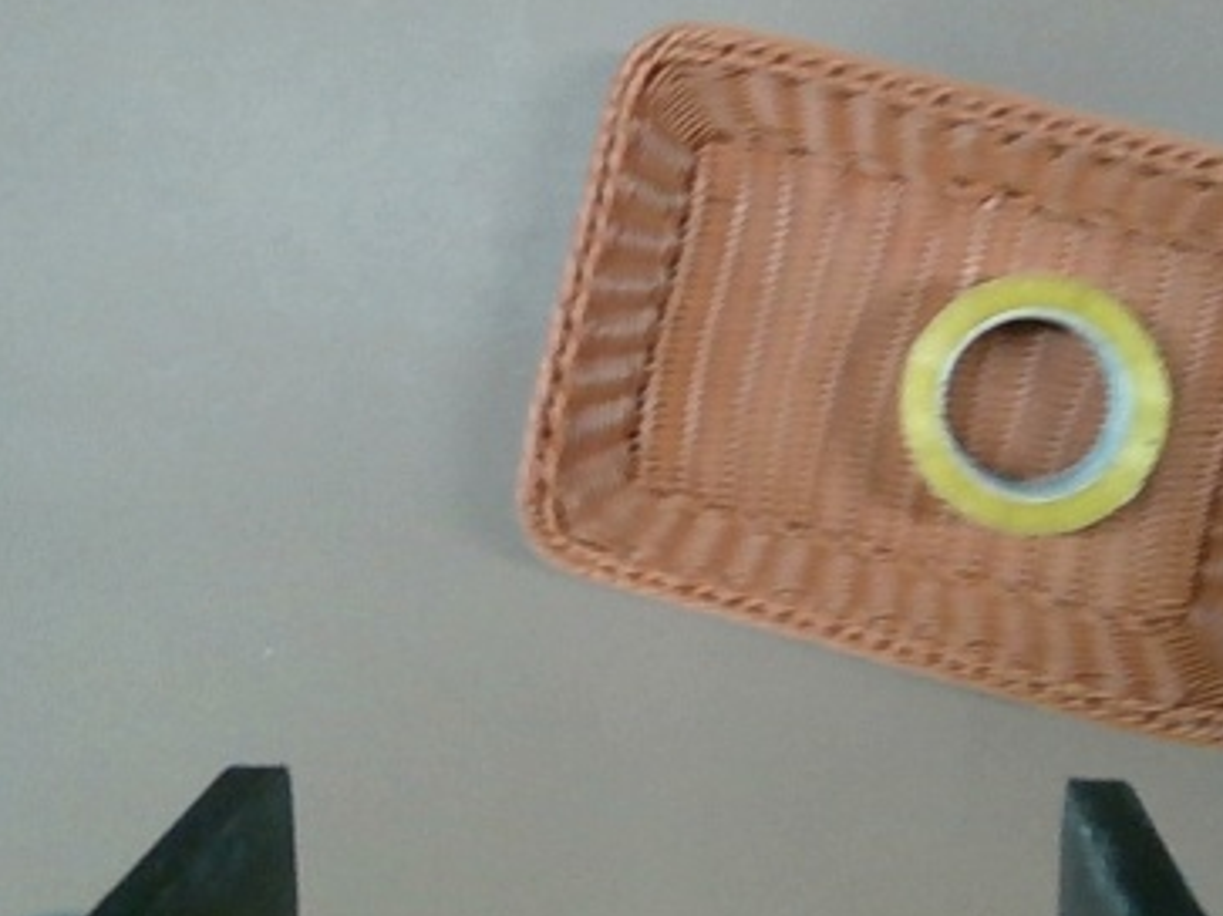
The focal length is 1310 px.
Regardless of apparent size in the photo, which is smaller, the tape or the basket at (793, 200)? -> The tape
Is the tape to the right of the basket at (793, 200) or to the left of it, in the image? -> Right
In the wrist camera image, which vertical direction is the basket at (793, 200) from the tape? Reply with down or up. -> Up
